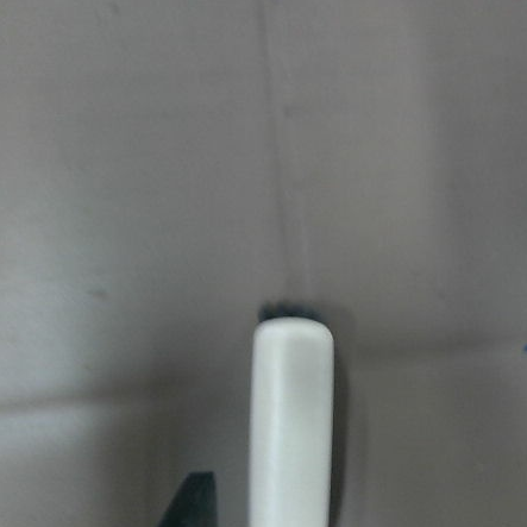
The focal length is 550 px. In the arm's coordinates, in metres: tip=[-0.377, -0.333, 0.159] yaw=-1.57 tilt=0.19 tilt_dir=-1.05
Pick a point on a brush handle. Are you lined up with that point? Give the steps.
Brush handle: pixel (290, 395)
Spot straight below the gripper: (332, 398)
Error right in the picture ≈ -0.020 m
Error up in the picture ≈ 0.003 m
Picture right, in the arm's axes = (cos(yaw), sin(yaw)) = (cos(-1.57), sin(-1.57)) = (0.001, -1.000)
Picture up, in the arm's axes = (-sin(yaw), cos(yaw)) = (1.000, 0.001)
Move = error right * picture right + error up * picture up = -0.020 * (0.001, -1.000) + 0.003 * (1.000, 0.001) = (0.003, 0.020) m
Target = tip + move = (-0.377, -0.333) + (0.003, 0.020) = (-0.374, -0.313) m
Length of the move = sqrt(0.003^2 + 0.020^2) = 0.02022 m
Lined up (within 0.02 m)? 0.02022 >= 0.02, so no
